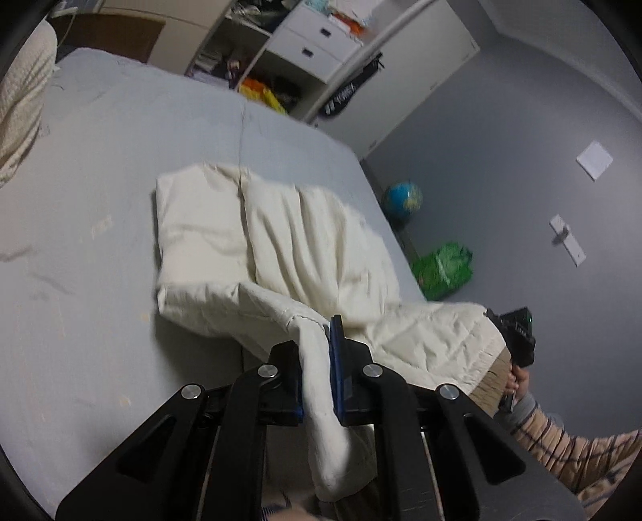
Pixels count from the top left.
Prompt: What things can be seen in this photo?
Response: A cream padded garment, a pale bed-like surface, a globe, a green bag, white shelving with drawers, wall switches or sockets, black grippers and a person's sleeved arm.

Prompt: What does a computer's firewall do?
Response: Filters network traffic

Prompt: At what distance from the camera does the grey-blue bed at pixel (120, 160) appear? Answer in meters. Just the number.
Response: 0.33

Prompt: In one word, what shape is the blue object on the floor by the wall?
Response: Round

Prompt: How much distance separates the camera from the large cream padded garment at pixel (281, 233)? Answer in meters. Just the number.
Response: 0.35

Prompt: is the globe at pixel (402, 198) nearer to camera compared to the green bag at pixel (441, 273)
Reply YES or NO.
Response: NO

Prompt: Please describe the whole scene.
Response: A black gripper in the foreground holds part of a cream padded item spread over a pale grey-blue surface. On the right, a hand coming out of a plaid sleeve holds another black device near the far end of the fabric. Behind are white shelves and drawers, and a plain grey wall with a few items on the floor beside it.

